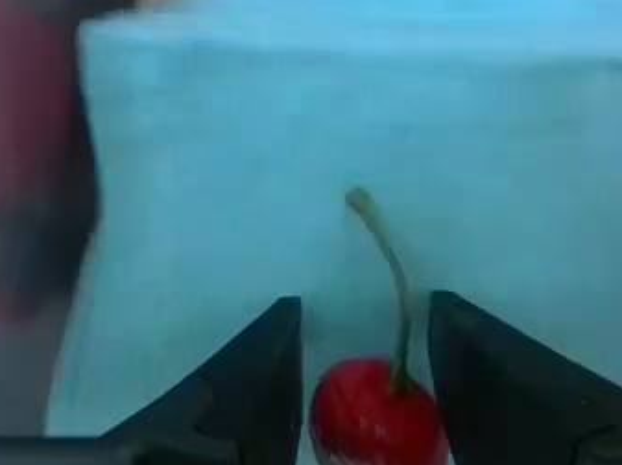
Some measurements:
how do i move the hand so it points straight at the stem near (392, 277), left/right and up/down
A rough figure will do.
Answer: right: 0 cm / up: 1 cm
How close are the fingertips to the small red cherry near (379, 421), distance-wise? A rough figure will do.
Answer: about 2 cm
